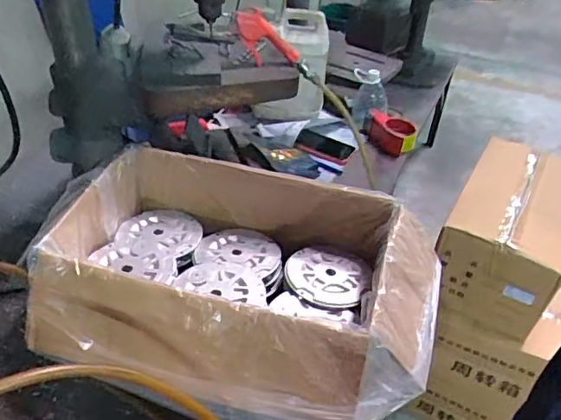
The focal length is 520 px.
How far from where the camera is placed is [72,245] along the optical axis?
2.502 feet

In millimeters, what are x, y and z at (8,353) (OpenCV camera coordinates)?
(-415, 219, 796)

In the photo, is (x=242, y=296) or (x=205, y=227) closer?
(x=242, y=296)

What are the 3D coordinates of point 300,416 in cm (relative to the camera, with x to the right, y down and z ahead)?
(2.3, 23.5, 59.1)

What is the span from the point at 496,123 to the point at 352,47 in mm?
1181

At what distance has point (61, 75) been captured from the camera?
0.848 meters

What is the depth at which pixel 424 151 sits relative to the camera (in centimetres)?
220.6

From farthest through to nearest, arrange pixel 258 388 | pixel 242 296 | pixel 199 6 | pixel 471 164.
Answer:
pixel 471 164 > pixel 199 6 > pixel 242 296 > pixel 258 388

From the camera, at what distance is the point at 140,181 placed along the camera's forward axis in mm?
885

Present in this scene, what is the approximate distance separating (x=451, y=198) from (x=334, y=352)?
6.051ft

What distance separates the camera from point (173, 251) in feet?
2.626

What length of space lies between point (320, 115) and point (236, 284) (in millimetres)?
668

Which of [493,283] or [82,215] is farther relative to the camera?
[493,283]

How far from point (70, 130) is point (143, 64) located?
0.707 feet

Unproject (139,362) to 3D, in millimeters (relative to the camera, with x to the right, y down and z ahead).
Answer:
(-169, 184, 626)

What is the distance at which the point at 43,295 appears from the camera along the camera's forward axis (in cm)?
66.4

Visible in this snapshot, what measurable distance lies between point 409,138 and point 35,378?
0.965 meters

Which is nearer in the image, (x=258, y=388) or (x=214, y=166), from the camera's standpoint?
(x=258, y=388)

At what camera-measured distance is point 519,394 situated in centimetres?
114.3

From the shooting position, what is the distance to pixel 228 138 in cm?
112.4

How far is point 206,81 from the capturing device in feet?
2.715

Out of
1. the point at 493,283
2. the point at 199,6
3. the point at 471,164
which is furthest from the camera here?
the point at 471,164

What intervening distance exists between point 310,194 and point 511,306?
0.553 metres
